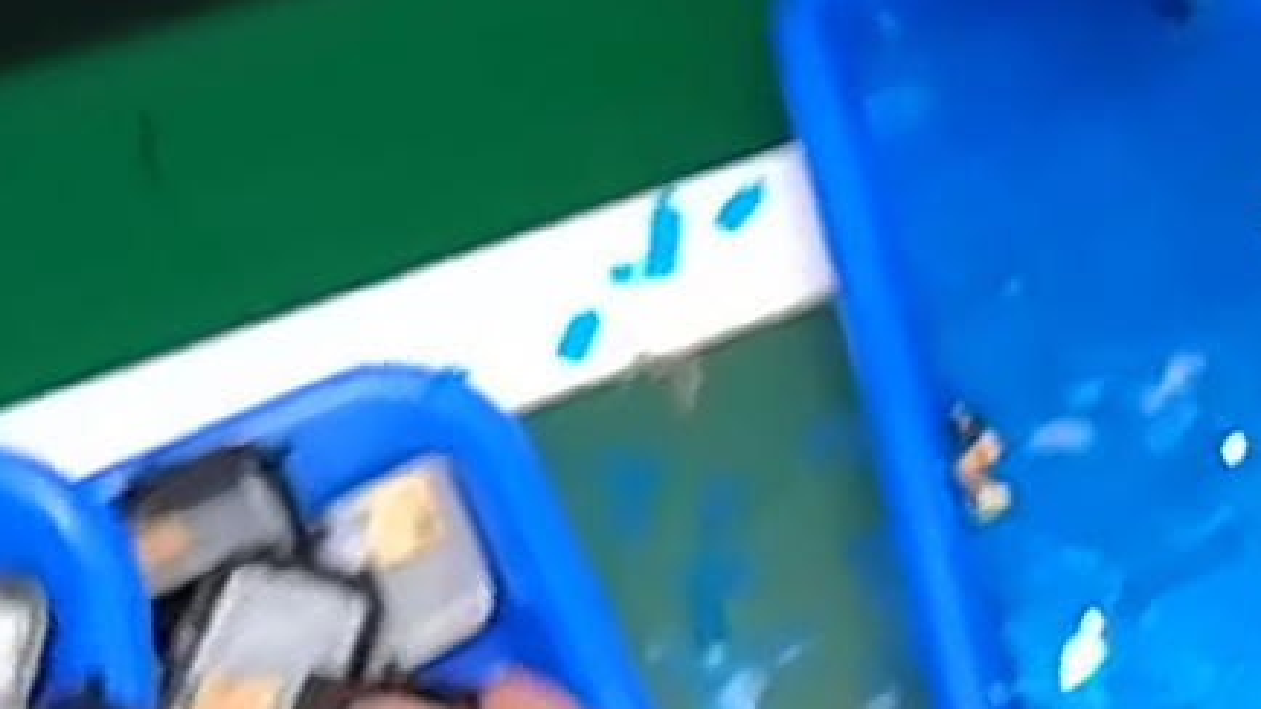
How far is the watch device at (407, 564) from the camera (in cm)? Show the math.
Opposite edges: (371, 479), (455, 650)
Physical size ≈ 3.9 cm
Size in the image = sqrt((455 - 371)^2 + (650 - 479)^2) = 191 px
Focal length ≈ 2000 px
Distance = focal length * physical size / size in the image = 2000 * 3.9 / 191 = 40.8 cm
